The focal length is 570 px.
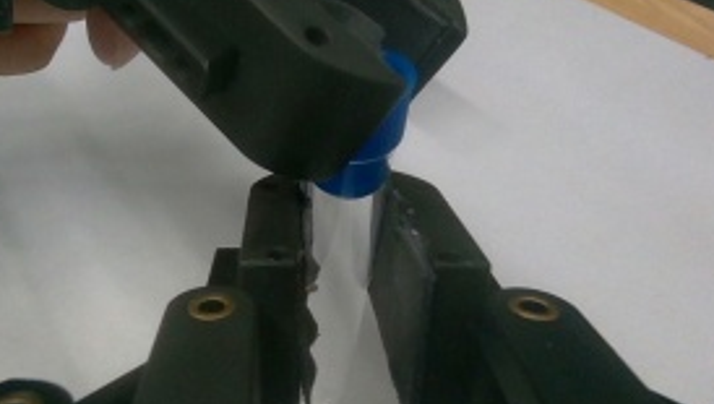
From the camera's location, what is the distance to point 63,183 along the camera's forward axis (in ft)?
0.88

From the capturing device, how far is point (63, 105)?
1.001ft

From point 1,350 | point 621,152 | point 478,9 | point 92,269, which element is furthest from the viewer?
point 478,9

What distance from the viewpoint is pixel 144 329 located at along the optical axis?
222 mm

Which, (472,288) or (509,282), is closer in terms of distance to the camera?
(472,288)

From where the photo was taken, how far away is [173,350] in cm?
6.1

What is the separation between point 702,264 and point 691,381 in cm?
6.1

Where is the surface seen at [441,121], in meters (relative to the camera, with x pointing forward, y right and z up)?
(0.321, 0.045, 0.045)

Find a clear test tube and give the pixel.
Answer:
[345, 269]

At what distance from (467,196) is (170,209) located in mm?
144

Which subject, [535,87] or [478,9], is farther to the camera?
[478,9]

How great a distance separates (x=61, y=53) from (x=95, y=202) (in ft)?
0.44

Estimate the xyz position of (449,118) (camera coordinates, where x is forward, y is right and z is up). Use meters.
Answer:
(0.323, 0.050, 0.046)

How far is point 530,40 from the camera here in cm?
37.9

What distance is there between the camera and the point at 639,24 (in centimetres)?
43.7

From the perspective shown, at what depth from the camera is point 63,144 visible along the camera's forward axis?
28.5cm

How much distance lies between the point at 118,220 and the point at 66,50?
15.2 cm

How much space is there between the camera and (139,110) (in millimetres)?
307
